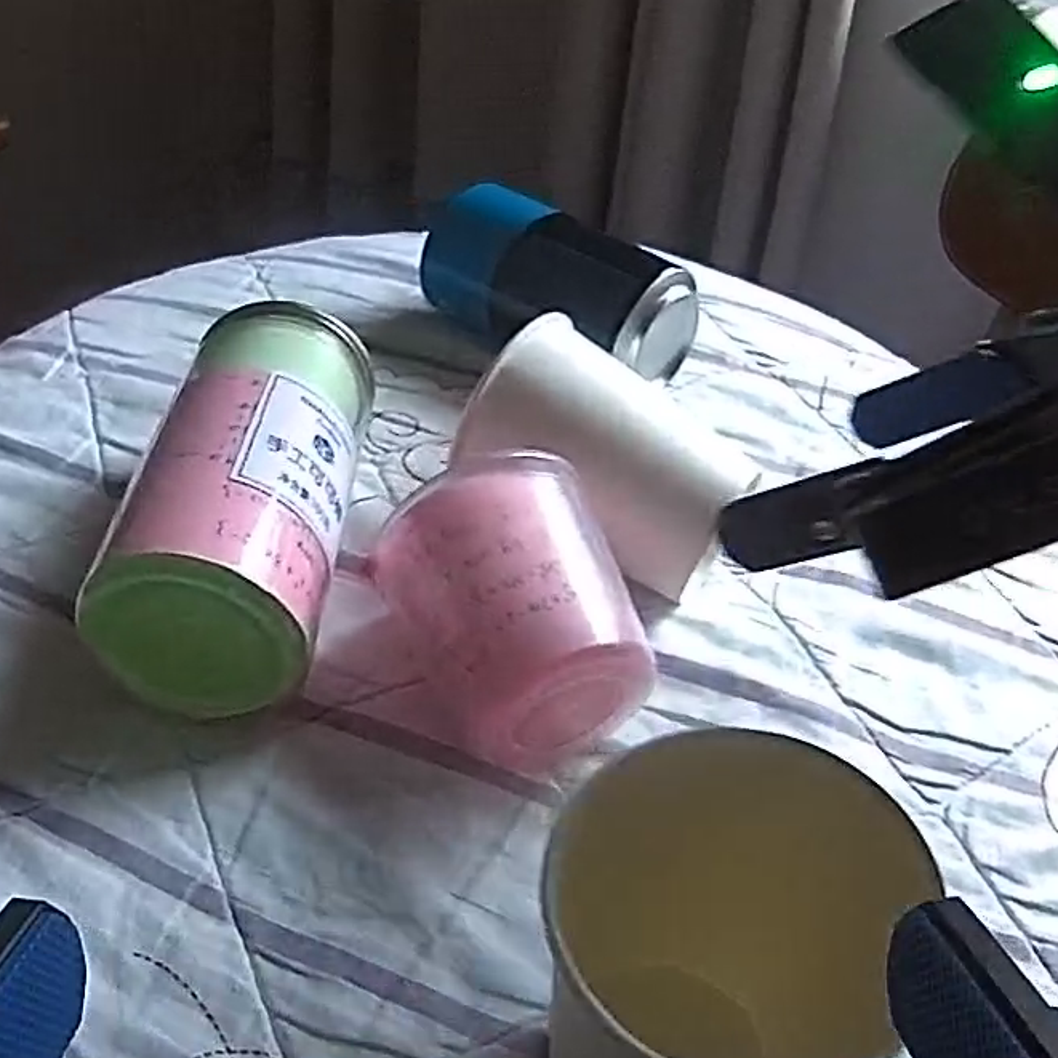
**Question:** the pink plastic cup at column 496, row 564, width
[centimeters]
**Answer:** 5.9cm

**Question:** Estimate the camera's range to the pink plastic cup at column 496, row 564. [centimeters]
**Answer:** 26.1cm

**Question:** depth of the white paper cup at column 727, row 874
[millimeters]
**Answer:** 208mm

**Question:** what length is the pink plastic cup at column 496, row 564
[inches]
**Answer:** 3.3in

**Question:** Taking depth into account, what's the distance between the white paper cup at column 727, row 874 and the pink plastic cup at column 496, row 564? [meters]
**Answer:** 0.101m

